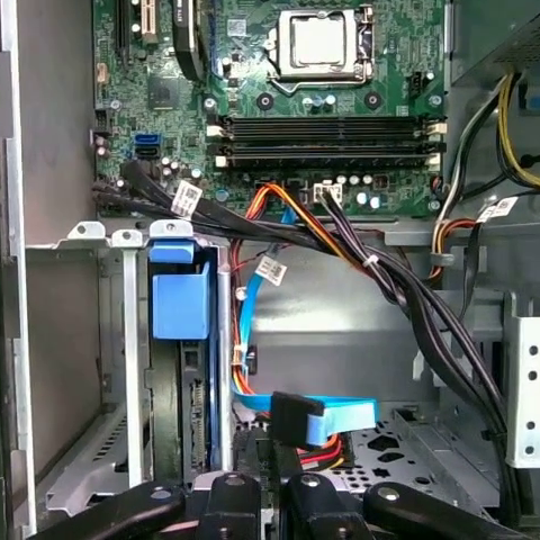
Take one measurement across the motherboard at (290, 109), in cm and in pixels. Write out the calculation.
Actual size ~ 23.9 cm
Endpoints: (96, 109), (442, 109)
Size in pixels = 442 - 96 = 346 px
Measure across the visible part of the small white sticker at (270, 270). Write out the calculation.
Actual size ~ 1.7 cm
Endpoints: (258, 264), (283, 276)
Size in pixels = sqrt((283 - 258)**2 + (276 - 264)**2) = 28 px
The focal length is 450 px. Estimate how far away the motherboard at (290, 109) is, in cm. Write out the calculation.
Distance = focal length * actual size / size in pixels = 450 * 23.9 / 346 = 31.1 cm
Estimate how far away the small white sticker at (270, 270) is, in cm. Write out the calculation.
Distance = focal length * actual size / size in pixels = 450 * 1.7 / 28 = 27.3 cm
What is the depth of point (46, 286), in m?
0.242
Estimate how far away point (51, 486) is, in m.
0.203
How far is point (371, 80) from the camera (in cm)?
30.6
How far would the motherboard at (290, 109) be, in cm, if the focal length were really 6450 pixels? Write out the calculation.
Distance = focal length * actual size / size in pixels = 6450 * 23.9 / 346 = 445.5 cm
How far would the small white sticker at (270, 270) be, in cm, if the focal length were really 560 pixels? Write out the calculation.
Distance = focal length * actual size / size in pixels = 560 * 1.7 / 28 = 34.0 cm
